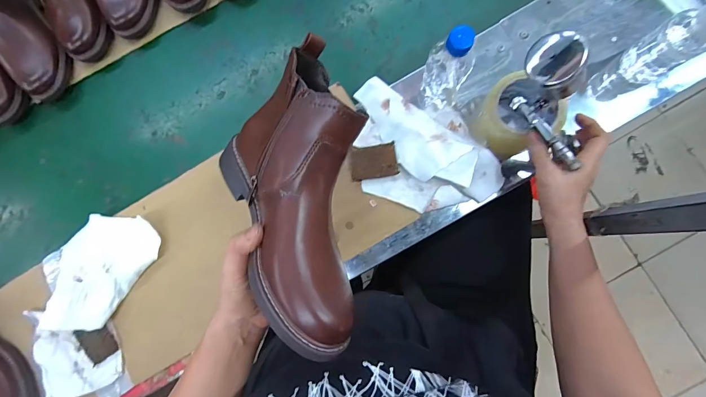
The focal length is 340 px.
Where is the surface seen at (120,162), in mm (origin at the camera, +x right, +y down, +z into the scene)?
(-402, -63, 585)

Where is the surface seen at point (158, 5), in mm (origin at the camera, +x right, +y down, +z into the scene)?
(-348, -344, 605)

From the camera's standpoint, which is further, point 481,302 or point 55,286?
point 55,286

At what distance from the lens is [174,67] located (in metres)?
0.590

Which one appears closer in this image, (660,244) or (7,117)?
(7,117)

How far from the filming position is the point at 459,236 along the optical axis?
508 millimetres

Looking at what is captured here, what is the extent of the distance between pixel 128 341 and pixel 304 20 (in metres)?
0.590

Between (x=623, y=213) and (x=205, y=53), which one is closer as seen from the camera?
(x=623, y=213)

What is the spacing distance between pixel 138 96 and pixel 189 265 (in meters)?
0.312

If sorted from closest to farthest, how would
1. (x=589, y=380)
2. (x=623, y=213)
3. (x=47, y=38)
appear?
(x=589, y=380), (x=623, y=213), (x=47, y=38)

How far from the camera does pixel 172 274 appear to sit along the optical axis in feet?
1.746

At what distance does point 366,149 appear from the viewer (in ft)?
1.680

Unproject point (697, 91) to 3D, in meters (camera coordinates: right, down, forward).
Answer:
(1.282, -0.399, 1.258)

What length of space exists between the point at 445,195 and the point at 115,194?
54.9cm

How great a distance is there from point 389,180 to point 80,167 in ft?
1.727

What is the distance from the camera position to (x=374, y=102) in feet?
1.682

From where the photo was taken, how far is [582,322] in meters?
0.368

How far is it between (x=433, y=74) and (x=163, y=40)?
483 millimetres

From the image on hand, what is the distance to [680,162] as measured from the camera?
123.2 cm

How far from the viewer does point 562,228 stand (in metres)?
0.409

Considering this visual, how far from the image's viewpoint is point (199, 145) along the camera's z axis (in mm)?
594

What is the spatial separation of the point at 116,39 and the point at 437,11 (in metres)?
0.568

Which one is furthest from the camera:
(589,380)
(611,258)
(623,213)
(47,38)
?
(611,258)
